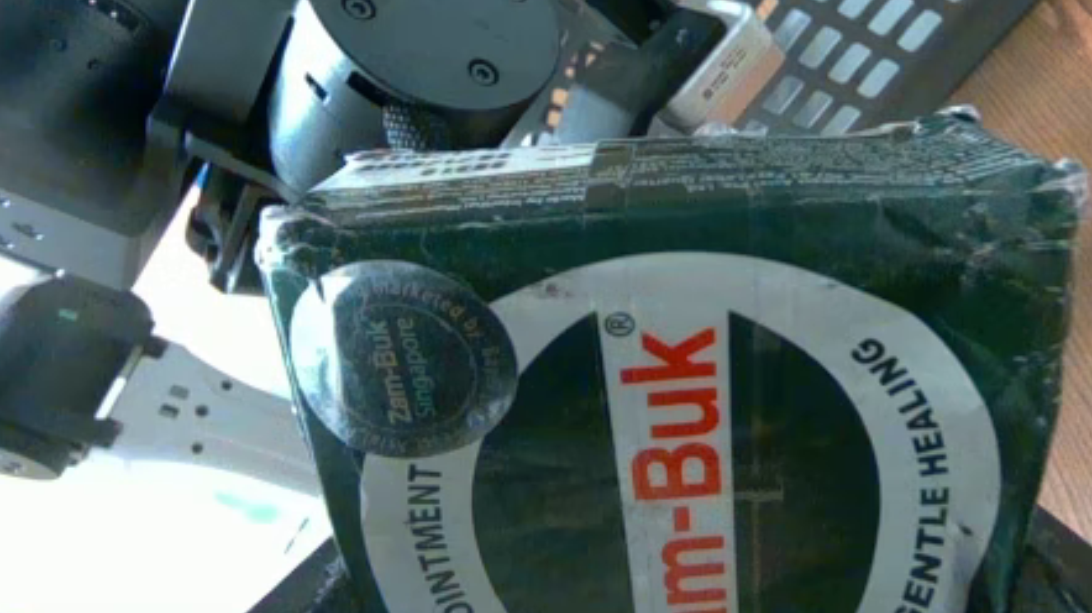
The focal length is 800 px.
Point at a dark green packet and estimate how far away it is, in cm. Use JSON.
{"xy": [675, 357], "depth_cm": 6.1}
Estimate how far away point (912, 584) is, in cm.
6.9
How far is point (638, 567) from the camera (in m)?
0.068
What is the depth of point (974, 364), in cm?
6.1
